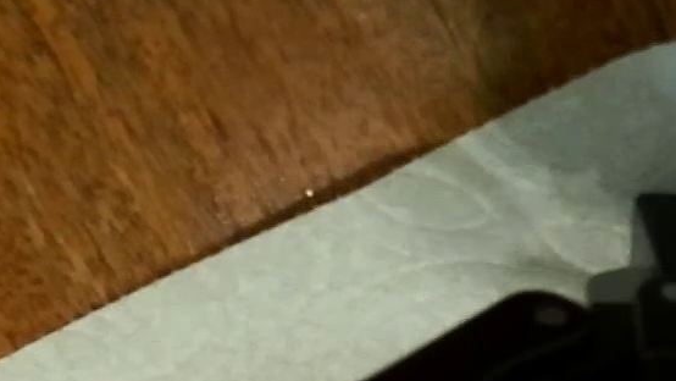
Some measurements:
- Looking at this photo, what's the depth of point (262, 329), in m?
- 0.185 metres
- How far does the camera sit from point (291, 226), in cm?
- 17.7 centimetres
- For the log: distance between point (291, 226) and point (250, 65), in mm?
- 32 millimetres
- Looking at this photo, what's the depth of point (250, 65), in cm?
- 17.0 centimetres
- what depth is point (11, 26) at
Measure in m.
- 0.177 metres
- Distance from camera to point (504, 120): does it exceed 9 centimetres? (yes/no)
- Yes
